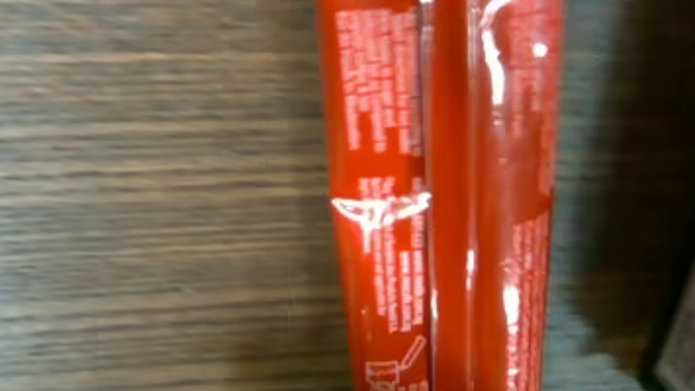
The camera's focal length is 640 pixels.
I need to know: is the spot at column 502, row 341 over 2.5 inches from the camera?
Answer: yes
I need to know: is the spot at column 553, row 184 over 6.7 inches from the camera?
Answer: no
I need to know: is the spot at column 126, row 6 over 1.7 inches from the camera?
Answer: yes
I need to know: is the spot at column 102, row 366 over 5 inches from the camera?
Answer: no
I need to know: is the spot at column 186, row 376 over 8 inches from the camera?
Answer: no
I need to know: is the spot at column 132, row 98 over 4 inches from the camera?
Answer: no
How far away from the viewer does the spot at column 28, row 313 sit?
Answer: The camera depth at the spot at column 28, row 313 is 3.4 inches.
